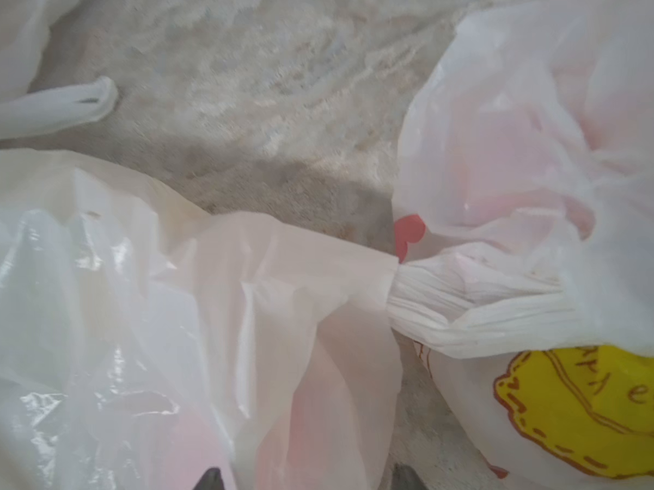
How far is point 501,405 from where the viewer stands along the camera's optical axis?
13.7 centimetres

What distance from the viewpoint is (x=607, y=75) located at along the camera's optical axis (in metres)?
0.108

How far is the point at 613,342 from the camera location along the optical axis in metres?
0.107

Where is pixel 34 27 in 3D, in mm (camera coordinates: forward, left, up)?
(366, 295, 203)

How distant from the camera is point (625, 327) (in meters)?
0.100

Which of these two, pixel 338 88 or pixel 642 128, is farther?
pixel 338 88

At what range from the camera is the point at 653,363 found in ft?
0.355

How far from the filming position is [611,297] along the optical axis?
0.101 metres

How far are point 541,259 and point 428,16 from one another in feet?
0.742

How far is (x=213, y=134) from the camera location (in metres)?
0.301

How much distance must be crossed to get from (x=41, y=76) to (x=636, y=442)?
21.54 inches

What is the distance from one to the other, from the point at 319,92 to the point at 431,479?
247 millimetres

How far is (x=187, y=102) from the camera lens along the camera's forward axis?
32.1cm

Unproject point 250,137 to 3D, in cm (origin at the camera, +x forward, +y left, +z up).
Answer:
(28.8, 6.0, 7.7)

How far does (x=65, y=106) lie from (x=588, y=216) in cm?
40.8

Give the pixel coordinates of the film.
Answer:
(190, 448)

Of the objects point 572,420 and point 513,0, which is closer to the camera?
point 572,420

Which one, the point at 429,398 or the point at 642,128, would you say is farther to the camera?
the point at 429,398
